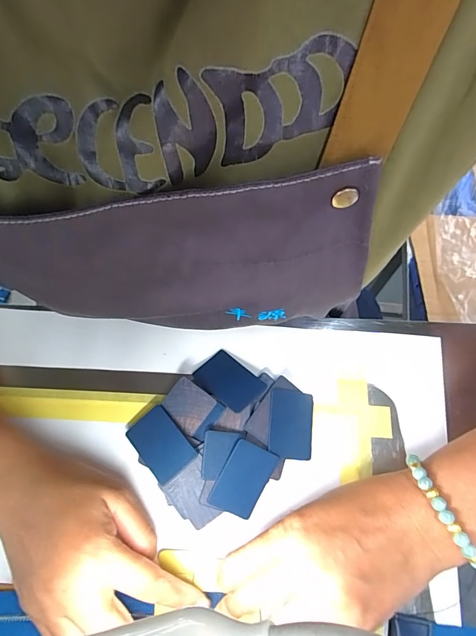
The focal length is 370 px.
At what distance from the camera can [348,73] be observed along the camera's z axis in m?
0.164

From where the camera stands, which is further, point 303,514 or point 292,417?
point 292,417

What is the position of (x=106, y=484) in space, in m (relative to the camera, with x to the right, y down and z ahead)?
(-0.087, 0.111, 0.227)

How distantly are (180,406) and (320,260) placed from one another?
147 millimetres

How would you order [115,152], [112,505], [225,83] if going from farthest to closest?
[112,505] > [115,152] > [225,83]

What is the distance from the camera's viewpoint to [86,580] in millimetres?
183

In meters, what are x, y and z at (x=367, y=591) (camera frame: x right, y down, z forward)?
(0.067, 0.142, 0.172)

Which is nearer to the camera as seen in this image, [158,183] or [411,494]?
[158,183]

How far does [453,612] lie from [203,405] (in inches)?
8.73

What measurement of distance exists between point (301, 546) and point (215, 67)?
0.222m

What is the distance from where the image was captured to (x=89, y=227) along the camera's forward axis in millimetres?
182

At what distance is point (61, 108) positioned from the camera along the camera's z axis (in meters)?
0.176

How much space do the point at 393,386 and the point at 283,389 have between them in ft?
0.293

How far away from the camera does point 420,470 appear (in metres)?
0.207

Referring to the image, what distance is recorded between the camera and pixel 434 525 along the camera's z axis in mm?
190

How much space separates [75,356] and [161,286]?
138 millimetres

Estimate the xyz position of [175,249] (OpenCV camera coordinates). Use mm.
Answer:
(-33, -33, 201)

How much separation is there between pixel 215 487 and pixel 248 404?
2.57 inches

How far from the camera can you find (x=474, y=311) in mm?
481

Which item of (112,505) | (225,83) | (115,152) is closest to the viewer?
(225,83)

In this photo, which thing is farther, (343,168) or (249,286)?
(249,286)

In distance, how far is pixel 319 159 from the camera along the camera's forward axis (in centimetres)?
18.3

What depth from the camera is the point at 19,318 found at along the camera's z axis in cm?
32.3
